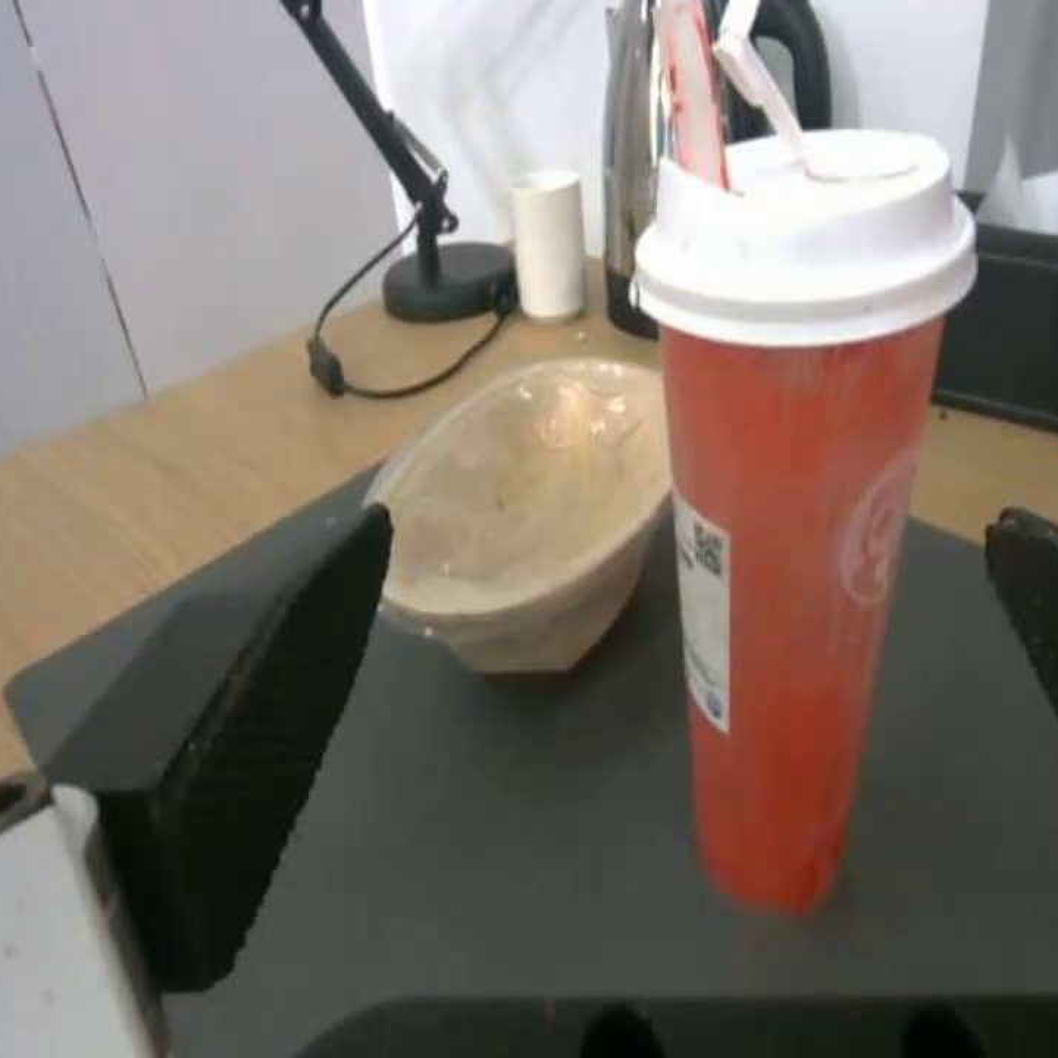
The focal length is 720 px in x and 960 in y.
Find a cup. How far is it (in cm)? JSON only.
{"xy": [550, 244], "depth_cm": 67.4}
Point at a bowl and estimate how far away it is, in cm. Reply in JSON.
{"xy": [531, 501], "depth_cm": 42.5}
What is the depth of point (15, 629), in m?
0.413
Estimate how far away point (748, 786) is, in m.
0.235
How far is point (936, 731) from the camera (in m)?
0.320
